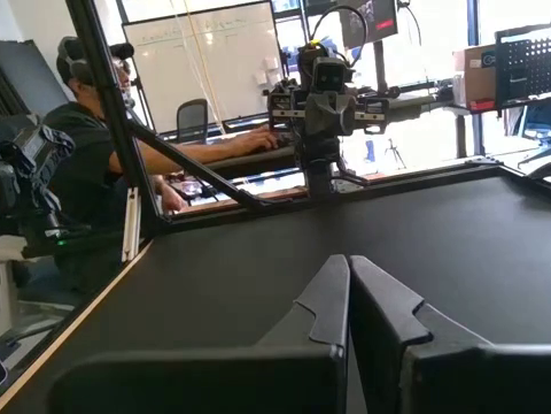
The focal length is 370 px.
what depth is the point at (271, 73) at The depth is 3.38m.
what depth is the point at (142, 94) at The depth is 3.42m.
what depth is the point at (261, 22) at The depth is 3.29m.
